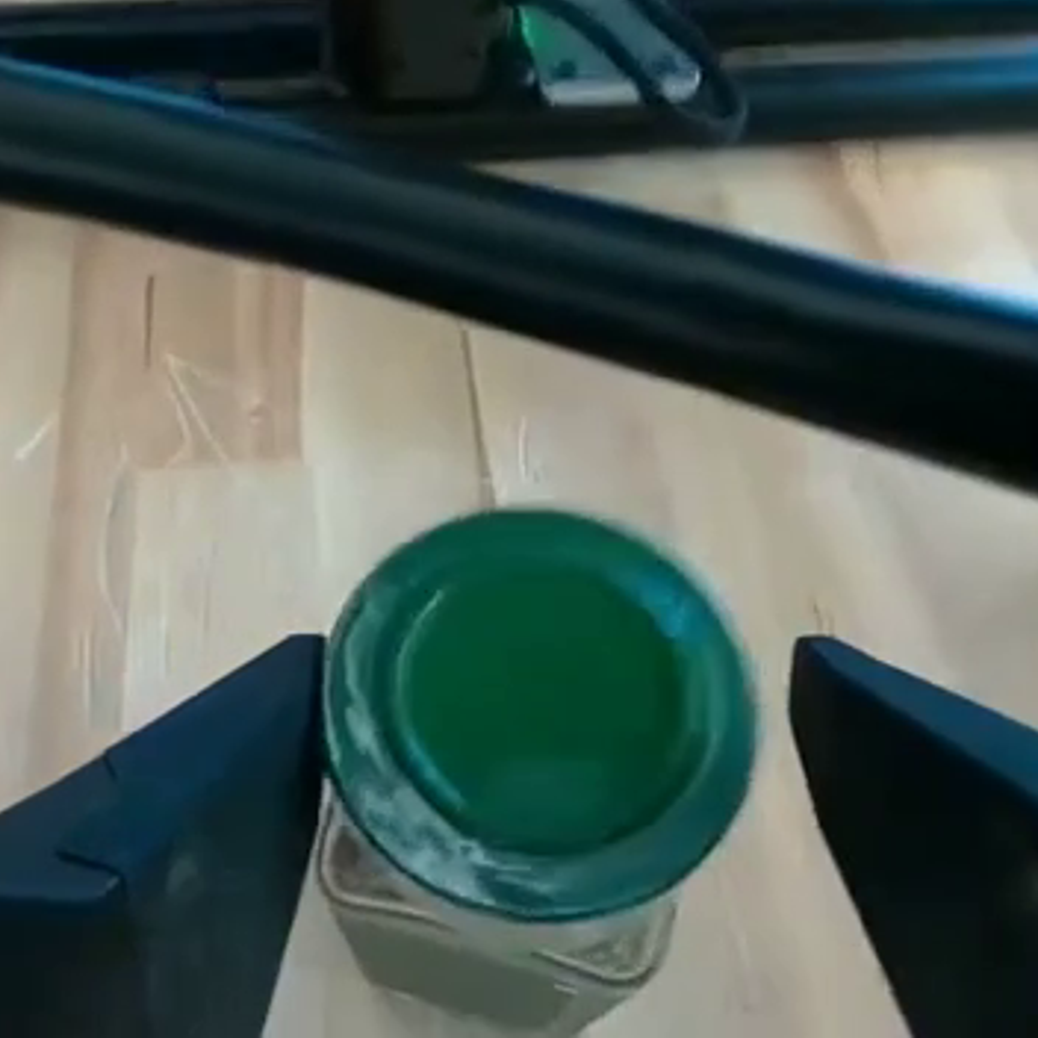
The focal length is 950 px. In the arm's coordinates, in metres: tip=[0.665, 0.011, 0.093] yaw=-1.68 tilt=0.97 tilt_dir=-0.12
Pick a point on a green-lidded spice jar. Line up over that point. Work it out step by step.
Green-lidded spice jar: at (541, 685)
Spot straight below the gripper: (566, 673)
Offset right in the picture ~ -0.004 m
Offset up in the picture ~ -0.007 m
Picture right, in the arm's axes = (cos(yaw), sin(yaw)) = (cos(-1.68), sin(-1.68)) = (-0.109, -0.994)
Picture up, in the arm's axes = (-sin(yaw), cos(yaw)) = (0.994, -0.109)
Move = offset right * picture right + offset up * picture up = -0.004 * (-0.109, -0.994) + (-0.007) * (0.994, -0.109) = (-0.007, 0.005) m
Target = tip + move = (0.665, 0.011) + (-0.007, 0.005) = (0.658, 0.016) m
Length of the move = sqrt((-0.007)**2 + 0.005**2) = 0.009 m
Lined up already (within 0.02 m)? 0.009 < 0.02, so yes
